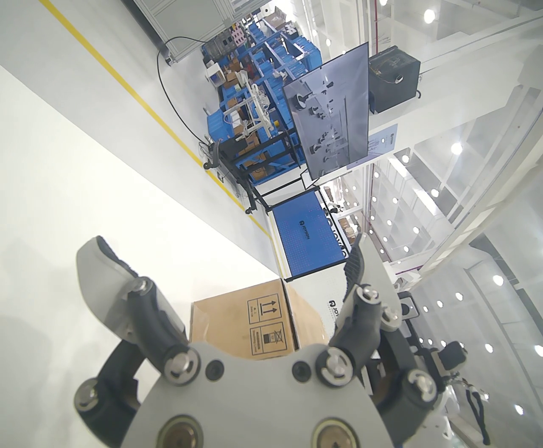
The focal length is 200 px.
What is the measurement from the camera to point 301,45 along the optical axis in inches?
151.95

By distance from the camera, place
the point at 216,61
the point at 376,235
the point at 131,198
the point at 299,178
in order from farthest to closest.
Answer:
the point at 376,235
the point at 216,61
the point at 299,178
the point at 131,198

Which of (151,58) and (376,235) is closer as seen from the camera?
(151,58)

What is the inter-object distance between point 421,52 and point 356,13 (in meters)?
1.78

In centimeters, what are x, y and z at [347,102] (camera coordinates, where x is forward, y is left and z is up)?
(201.9, -90.0, 127.3)

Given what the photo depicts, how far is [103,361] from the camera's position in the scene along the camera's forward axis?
176mm

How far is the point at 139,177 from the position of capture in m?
0.33

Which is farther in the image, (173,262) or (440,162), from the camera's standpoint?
(440,162)

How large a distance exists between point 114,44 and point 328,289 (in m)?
3.57

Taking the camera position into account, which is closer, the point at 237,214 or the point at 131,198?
the point at 131,198

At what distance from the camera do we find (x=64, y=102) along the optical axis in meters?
0.92

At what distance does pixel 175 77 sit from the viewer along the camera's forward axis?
7.974 ft

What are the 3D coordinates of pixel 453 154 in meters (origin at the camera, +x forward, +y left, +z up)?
(3.867, -3.929, 1.489)

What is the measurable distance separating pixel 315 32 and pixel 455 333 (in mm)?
8540

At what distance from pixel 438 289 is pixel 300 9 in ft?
27.11

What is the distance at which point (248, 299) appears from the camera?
11.32 inches

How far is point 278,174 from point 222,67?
2750mm

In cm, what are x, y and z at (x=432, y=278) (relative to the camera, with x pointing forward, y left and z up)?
(574.9, -511.9, -148.6)

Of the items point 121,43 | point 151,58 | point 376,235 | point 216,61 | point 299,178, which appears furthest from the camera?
point 376,235

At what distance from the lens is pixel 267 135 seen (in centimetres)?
268.3

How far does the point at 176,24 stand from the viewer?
6.831ft

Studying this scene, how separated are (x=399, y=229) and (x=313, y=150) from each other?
15.990 ft

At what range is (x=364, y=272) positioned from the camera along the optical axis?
0.10 meters
